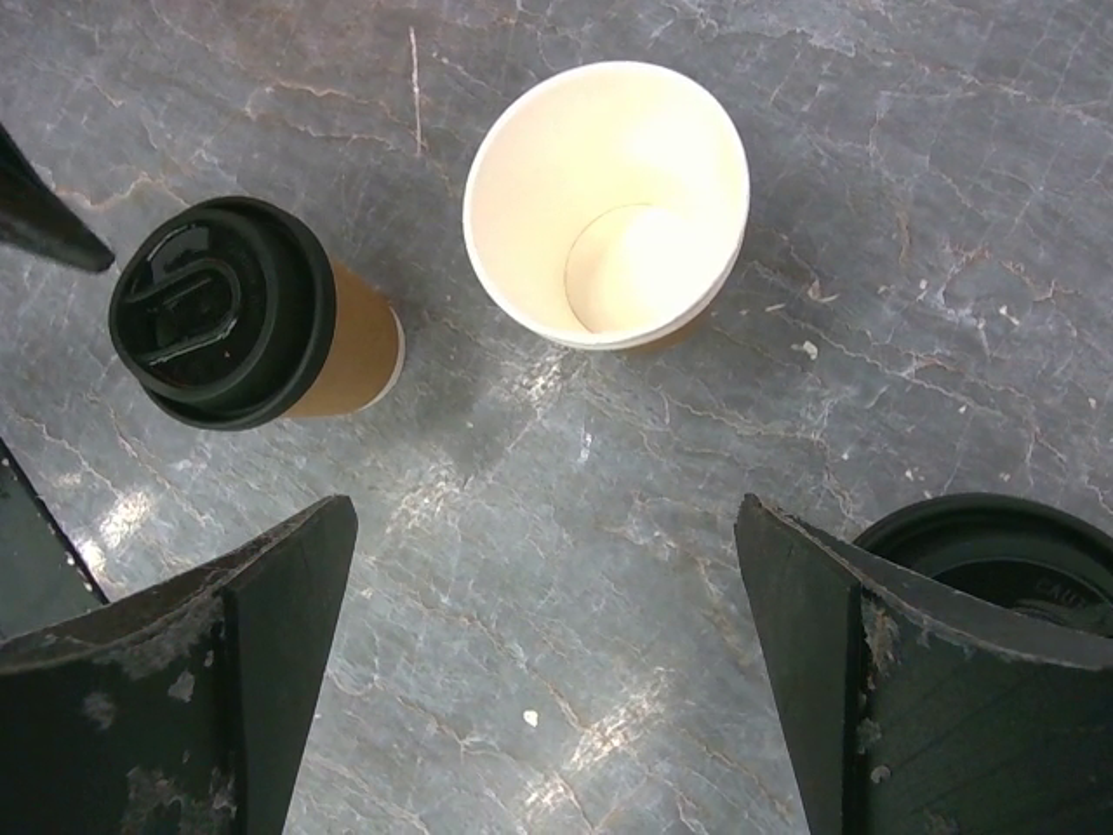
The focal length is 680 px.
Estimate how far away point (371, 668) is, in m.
0.328
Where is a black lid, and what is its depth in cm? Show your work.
Position in the image: (221, 313)
Edges: (148, 393), (309, 232)
Size in the image = √((309 − 148)² + (393 − 232)²) = 228 px
Actual size ≈ 8.1 cm
Depth = focal length × actual size / size in the image = 680 × 8.1 / 228 = 24.2 cm
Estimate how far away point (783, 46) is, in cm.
29.9
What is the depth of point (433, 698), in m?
0.319
